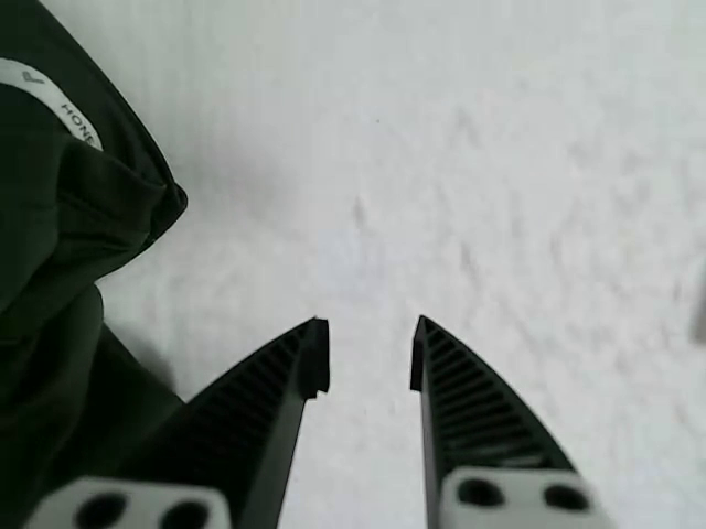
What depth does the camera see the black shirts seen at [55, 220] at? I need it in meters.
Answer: 0.148 meters
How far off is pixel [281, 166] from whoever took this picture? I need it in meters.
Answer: 0.168 meters
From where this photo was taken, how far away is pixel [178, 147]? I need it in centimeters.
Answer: 16.6 centimeters
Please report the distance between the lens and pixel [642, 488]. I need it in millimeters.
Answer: 202 millimeters
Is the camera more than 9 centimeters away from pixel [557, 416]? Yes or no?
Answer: yes
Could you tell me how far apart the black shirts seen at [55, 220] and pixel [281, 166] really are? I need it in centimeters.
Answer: 7.0 centimeters
